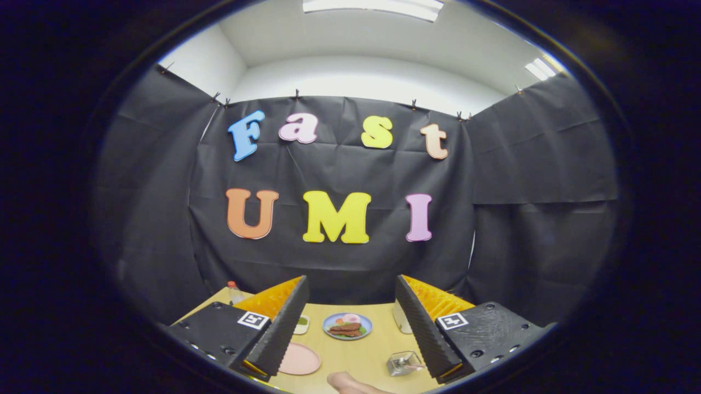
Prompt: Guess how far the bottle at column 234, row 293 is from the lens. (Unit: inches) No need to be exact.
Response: 18 inches.

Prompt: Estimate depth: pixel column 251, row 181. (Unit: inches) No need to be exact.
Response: 35 inches.

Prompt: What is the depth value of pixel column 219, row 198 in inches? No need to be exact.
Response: 33 inches.

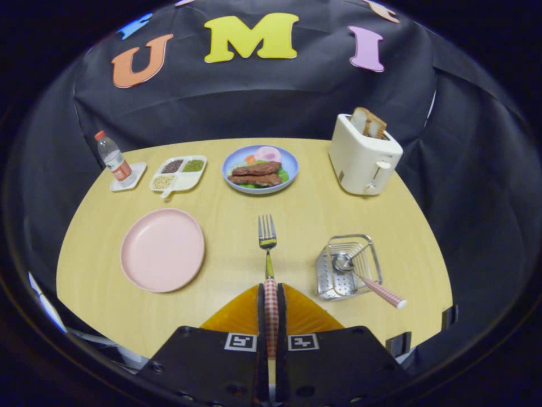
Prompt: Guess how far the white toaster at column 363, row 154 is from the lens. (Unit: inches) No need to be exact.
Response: 13 inches.

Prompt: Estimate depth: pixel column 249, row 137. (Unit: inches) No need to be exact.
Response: 29 inches.

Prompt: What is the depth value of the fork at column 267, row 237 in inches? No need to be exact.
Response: 7 inches.

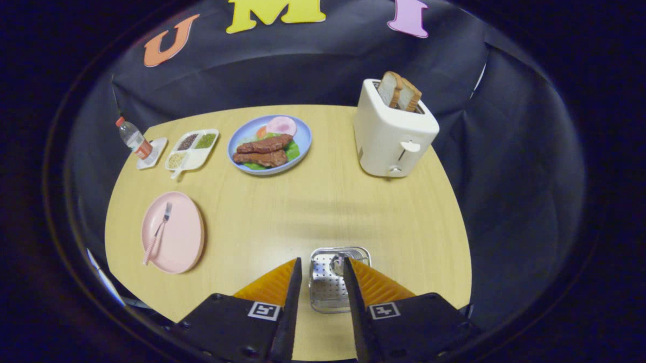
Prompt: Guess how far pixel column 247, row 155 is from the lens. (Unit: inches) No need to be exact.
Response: 14 inches.

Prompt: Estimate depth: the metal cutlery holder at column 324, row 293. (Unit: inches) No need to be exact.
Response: 9 inches.

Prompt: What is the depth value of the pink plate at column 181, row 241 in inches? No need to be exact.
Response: 10 inches.

